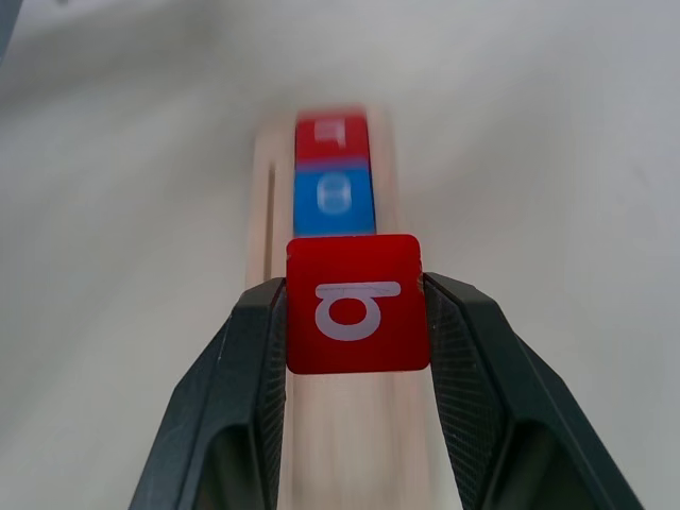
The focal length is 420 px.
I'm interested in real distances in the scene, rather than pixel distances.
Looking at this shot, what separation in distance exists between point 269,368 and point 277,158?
13.5 centimetres

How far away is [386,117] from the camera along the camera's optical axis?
19.1 centimetres

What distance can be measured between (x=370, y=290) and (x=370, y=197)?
65mm

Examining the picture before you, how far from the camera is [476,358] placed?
65mm

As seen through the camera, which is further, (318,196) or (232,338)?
(318,196)

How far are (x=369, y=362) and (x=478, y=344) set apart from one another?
33mm

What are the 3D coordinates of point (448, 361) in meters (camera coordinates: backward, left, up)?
(-0.079, -0.022, -0.020)

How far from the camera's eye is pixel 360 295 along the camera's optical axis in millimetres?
98

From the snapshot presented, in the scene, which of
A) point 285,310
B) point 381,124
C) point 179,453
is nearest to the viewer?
point 179,453

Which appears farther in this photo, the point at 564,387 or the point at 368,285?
the point at 368,285

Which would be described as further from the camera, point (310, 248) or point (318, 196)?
point (318, 196)

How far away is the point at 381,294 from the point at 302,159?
85 millimetres

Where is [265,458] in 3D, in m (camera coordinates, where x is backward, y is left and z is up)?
(-0.062, 0.010, -0.031)

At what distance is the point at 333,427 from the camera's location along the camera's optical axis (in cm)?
13.2

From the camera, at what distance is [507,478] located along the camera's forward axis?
6.2 cm

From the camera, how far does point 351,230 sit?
0.149m

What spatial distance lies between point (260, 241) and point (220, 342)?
0.330ft

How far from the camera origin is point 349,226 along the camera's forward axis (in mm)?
150

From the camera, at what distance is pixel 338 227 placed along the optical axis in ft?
0.491

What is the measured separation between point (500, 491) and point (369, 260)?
5.4 cm

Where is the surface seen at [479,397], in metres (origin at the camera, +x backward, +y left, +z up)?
(-0.064, -0.022, -0.022)

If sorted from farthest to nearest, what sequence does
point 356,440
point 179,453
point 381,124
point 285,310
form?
point 381,124 → point 356,440 → point 285,310 → point 179,453

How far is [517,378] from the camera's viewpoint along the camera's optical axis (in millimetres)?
62
